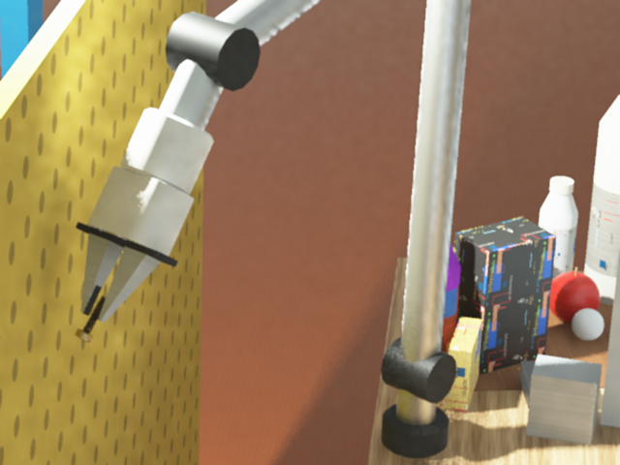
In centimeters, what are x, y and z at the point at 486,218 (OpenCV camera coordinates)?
(39.2, -3.1, 430.0)

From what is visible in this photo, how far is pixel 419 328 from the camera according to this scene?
2.10 metres

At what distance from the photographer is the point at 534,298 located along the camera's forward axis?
2329mm

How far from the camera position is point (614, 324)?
7.132 ft

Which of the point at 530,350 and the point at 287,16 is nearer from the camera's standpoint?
the point at 287,16

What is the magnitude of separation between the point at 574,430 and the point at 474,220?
2.12 meters

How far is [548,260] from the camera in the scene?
231.9cm

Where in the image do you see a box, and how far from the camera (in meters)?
[465, 362], 2.217 meters

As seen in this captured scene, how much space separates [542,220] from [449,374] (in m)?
0.46

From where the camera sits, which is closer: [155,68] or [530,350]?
[155,68]

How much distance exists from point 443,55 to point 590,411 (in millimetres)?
462

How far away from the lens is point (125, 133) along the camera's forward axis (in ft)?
6.60

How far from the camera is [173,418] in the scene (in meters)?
2.52

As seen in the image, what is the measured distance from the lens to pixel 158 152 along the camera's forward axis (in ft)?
5.49

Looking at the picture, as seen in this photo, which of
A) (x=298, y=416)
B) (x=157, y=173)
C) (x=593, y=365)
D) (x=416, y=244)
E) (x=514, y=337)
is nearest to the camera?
(x=157, y=173)

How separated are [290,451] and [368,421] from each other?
179 millimetres

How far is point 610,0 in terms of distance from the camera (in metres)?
5.85

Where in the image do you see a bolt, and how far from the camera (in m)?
(91, 323), 1.685 m

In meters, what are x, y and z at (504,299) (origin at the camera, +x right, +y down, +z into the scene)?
(0.230, 0.080, 2.302)
